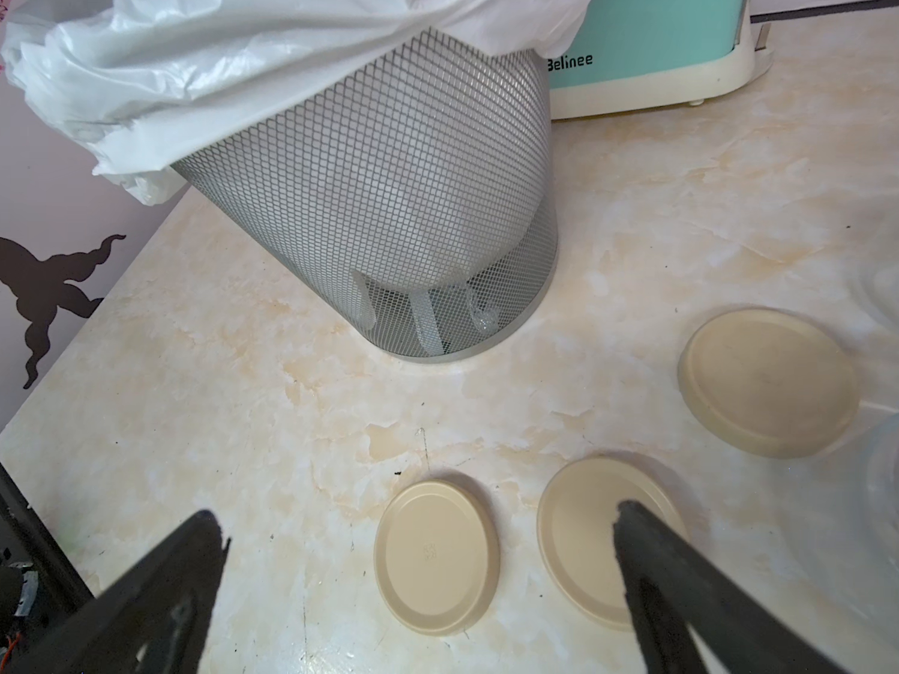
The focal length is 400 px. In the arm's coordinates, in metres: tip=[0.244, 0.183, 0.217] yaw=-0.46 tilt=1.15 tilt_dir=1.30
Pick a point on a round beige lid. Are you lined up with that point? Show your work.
Round beige lid: pixel (434, 550)
Spot straight below the gripper: (545, 591)
Offset right in the picture ~ -0.070 m
Offset up in the picture ~ 0.021 m
Picture right, in the arm's axes = (cos(yaw), sin(yaw)) = (cos(-0.46), sin(-0.46)) = (0.896, -0.444)
Picture up, in the arm's axes = (-sin(yaw), cos(yaw)) = (0.444, 0.896)
Move = offset right * picture right + offset up * picture up = -0.070 * (0.896, -0.444) + 0.021 * (0.444, 0.896) = (-0.053, 0.050) m
Target = tip + move = (0.244, 0.183) + (-0.053, 0.050) = (0.191, 0.233) m
Length of the move = sqrt((-0.053)**2 + 0.050**2) = 0.073 m
Lined up (within 0.02 m)? 0.073 >= 0.02, so no
